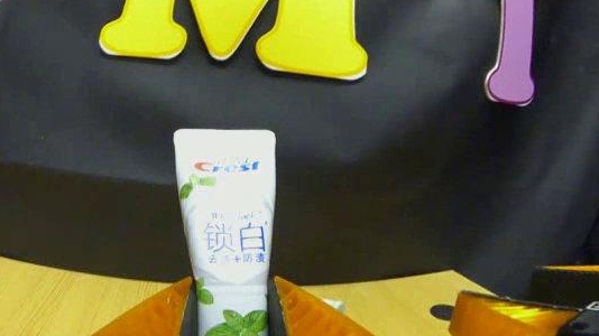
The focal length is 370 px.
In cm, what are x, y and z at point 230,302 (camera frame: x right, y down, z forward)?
(-2.4, 5.8, 12.3)

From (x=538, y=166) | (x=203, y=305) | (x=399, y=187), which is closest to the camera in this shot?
(x=203, y=305)

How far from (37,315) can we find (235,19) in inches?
17.89

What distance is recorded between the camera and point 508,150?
1.840ft

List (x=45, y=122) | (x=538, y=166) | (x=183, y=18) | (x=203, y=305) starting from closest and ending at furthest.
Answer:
(x=203, y=305) < (x=45, y=122) < (x=183, y=18) < (x=538, y=166)

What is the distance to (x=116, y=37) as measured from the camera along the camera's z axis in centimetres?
35.2

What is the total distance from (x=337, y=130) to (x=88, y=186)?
1.028 feet

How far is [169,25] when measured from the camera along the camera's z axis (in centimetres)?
37.1

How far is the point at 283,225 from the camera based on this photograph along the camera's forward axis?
0.444 metres

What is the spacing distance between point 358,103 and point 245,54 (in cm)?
16.0

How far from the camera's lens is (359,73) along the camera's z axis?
440 mm

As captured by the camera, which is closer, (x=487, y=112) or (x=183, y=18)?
(x=183, y=18)

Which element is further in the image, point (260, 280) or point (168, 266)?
point (168, 266)

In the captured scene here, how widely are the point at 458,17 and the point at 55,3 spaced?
57.5cm

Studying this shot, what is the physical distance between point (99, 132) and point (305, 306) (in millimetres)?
345

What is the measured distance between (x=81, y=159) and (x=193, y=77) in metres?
0.173

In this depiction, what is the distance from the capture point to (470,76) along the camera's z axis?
0.493 metres

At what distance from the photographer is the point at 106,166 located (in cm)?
36.5

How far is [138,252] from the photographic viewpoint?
15.66 inches

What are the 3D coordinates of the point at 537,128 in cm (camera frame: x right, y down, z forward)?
(46.7, -7.1, 57.5)

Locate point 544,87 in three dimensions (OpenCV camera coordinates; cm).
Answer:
(48.3, -15.5, 55.3)

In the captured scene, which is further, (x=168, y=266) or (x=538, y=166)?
(x=538, y=166)

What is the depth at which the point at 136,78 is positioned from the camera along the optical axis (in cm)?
36.8
